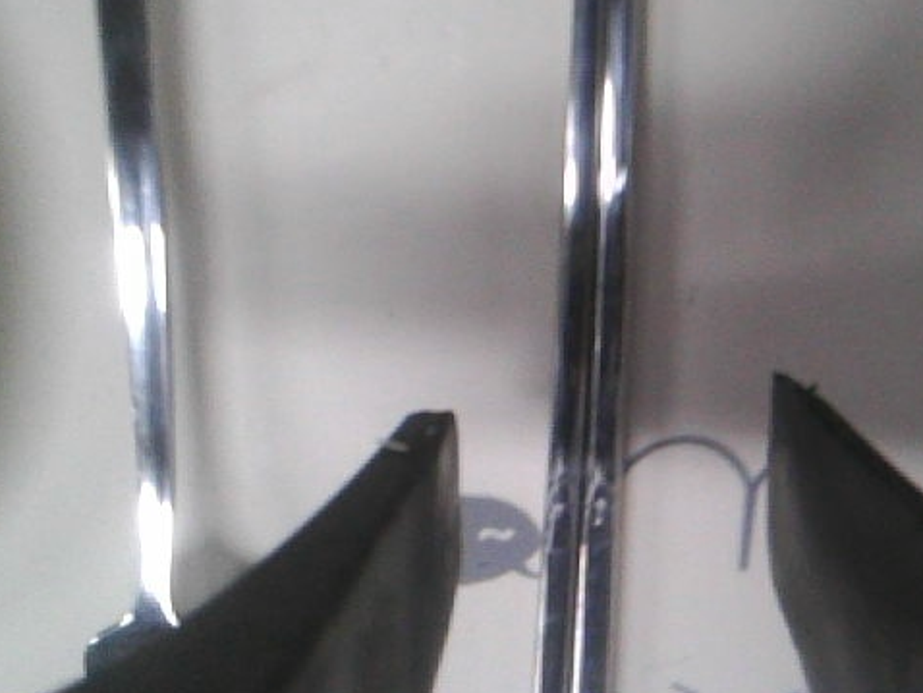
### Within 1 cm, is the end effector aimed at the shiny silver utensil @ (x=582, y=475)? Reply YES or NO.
NO

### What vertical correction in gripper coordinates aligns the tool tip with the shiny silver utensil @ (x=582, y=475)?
down: 2.3 cm

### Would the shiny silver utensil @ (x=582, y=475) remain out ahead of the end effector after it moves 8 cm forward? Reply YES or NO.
NO

